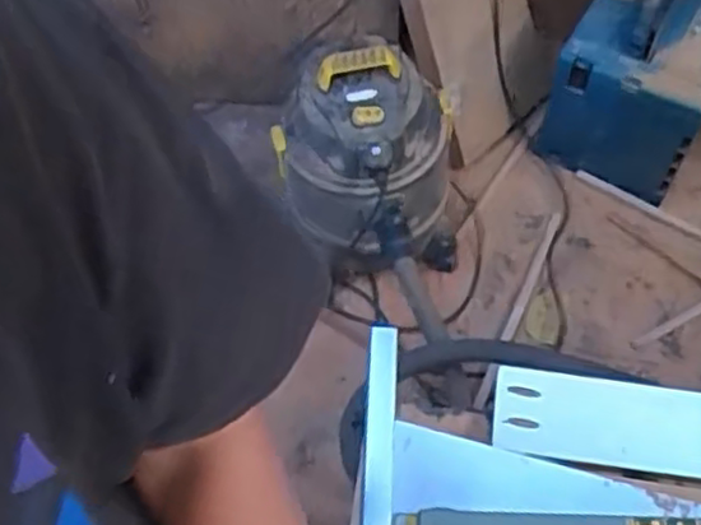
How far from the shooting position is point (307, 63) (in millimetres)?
1548

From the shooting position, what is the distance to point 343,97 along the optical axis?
1.401 m

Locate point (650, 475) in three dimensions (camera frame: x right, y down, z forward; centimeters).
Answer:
(34.0, 24.2, 92.9)

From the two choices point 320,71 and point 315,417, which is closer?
point 320,71

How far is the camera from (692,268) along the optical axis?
175.9cm

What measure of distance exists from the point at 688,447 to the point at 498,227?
921mm

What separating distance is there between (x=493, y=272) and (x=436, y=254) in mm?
134

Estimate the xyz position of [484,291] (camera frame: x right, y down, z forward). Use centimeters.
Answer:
(28.5, 6.1, 174.9)

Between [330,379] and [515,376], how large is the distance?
0.707 m

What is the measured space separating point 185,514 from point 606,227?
1512 mm

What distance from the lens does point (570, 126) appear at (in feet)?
5.858

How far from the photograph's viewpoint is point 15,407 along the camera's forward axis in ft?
0.882

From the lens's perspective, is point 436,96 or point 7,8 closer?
point 7,8

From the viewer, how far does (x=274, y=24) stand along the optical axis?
6.372 feet

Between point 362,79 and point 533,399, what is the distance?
660mm

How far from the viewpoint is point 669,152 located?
1677 millimetres

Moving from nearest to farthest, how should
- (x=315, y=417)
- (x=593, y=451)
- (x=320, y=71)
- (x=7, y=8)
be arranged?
(x=7, y=8), (x=593, y=451), (x=320, y=71), (x=315, y=417)

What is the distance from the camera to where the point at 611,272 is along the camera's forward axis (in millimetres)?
1746

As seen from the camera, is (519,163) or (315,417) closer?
(315,417)

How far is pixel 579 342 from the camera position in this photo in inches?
66.17

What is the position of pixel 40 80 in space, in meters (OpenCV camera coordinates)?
(-0.090, -0.053, 0.245)

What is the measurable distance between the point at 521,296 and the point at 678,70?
1.821 ft

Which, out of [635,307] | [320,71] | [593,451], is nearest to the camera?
[593,451]
